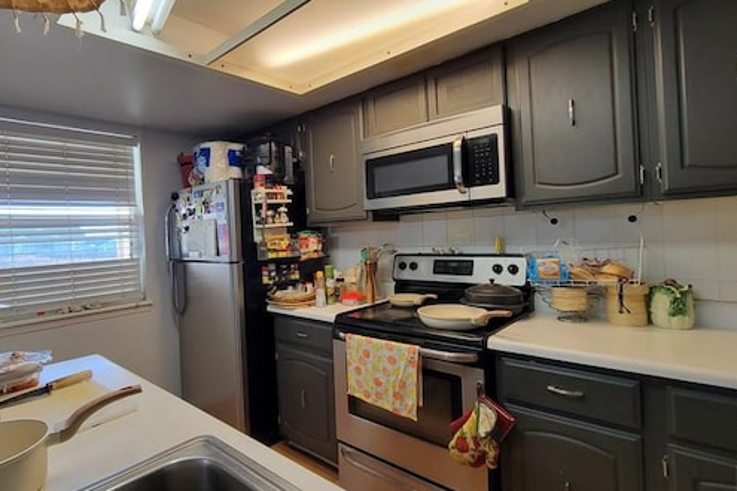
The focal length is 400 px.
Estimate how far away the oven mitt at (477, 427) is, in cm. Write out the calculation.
Edge pixels: (489, 398), (461, 464)
True size: about 25.5 cm
Apparent size = sqrt((489 - 461)^2 + (464 - 398)^2) = 72 px
Distance from the camera = focal length * true size / apparent size = 400 * 25.5 / 72 = 141.7 cm
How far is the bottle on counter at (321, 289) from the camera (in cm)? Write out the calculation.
Edge pixels: (319, 271), (322, 307)
True size: about 21.7 cm
Apparent size = sqrt((322 - 319)^2 + (307 - 271)^2) = 36 px
Distance from the camera = focal length * true size / apparent size = 400 * 21.7 / 36 = 241.1 cm
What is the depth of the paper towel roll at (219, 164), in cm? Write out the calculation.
Edge pixels: (194, 160), (242, 160)
True size: about 31.5 cm
Apparent size = 242 - 194 = 48 px
Distance from the camera = focal length * true size / apparent size = 400 * 31.5 / 48 = 262.5 cm
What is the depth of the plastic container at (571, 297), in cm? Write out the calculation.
Edge pixels: (549, 299), (588, 299)
True size: about 16.3 cm
Apparent size = 588 - 549 = 39 px
Distance from the camera = focal length * true size / apparent size = 400 * 16.3 / 39 = 167.2 cm
